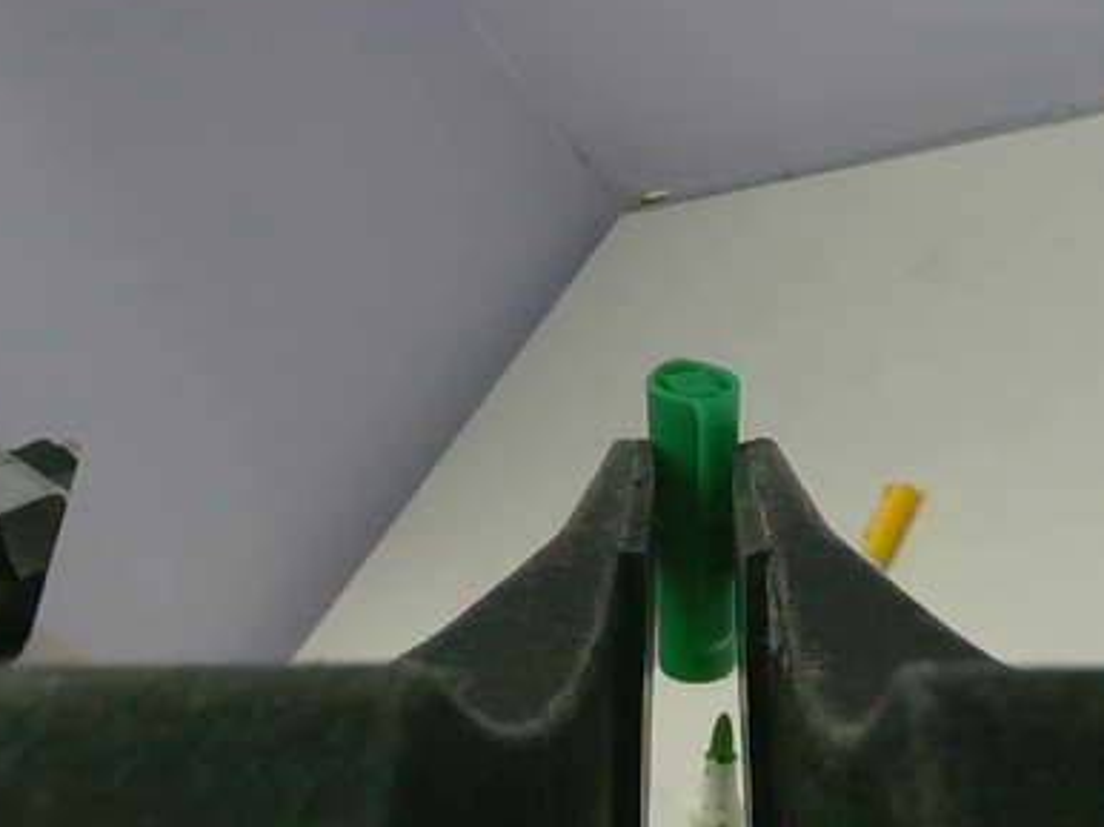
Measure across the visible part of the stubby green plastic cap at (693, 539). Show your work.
Actual span ≈ 4.0 cm
Edges: (693, 361), (693, 679)
Span in the image = 679 − 361 = 318 px
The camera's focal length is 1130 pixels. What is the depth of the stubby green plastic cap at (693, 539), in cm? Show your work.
Distance from the camera = focal length × actual span / span in the image = 1130 × 4.0 / 318 = 14.2 cm
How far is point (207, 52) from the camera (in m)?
0.773
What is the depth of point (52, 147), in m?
0.705
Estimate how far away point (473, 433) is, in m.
0.848
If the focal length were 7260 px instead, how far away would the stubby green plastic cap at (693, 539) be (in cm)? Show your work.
Distance from the camera = focal length × actual span / span in the image = 7260 × 4.0 / 318 = 91.3 cm
